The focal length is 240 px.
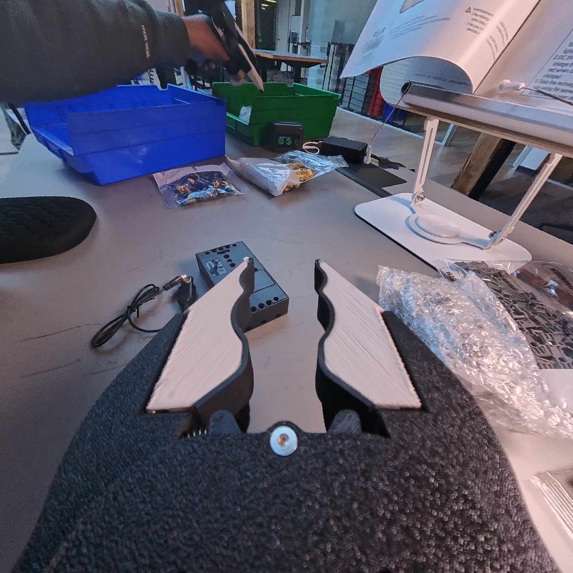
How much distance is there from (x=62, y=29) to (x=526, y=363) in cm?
61.5

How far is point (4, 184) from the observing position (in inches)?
15.17

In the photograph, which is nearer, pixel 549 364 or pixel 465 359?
pixel 465 359

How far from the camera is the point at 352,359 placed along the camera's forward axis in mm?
75

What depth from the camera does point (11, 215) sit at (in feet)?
0.97

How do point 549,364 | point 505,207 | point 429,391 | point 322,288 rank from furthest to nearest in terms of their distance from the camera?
point 505,207, point 549,364, point 322,288, point 429,391

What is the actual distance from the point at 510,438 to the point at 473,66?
320mm

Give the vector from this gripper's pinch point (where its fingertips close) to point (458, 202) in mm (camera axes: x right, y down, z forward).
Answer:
(332, -149, 312)

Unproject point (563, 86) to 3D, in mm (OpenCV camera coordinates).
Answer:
(233, -168, 202)

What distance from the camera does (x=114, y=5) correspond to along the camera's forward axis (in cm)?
34.1

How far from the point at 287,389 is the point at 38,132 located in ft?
2.00

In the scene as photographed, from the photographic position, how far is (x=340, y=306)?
3.84 inches

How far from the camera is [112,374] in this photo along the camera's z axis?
0.622ft

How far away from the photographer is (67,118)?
32.5 centimetres

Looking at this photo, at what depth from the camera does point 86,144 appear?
1.164 feet

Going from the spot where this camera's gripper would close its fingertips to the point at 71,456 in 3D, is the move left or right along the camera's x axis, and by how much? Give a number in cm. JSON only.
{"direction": "left", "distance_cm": 4.9}

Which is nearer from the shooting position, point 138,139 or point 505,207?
point 138,139

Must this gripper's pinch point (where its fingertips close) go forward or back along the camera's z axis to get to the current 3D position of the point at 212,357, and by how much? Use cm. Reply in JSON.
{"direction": "back", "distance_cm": 7.7}

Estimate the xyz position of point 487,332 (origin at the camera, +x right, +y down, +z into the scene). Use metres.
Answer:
(0.158, 0.036, 0.188)

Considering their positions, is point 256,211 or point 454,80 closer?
point 454,80

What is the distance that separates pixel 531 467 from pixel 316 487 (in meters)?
0.22

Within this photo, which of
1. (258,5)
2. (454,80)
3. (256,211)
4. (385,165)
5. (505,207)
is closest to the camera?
(454,80)

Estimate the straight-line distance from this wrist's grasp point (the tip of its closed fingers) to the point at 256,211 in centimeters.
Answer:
26.1

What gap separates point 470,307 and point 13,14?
1.892 ft

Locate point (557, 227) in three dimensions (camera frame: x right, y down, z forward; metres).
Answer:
(1.926, -0.417, 1.708)

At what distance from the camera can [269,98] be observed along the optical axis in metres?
0.55

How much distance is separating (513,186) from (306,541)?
3544 mm
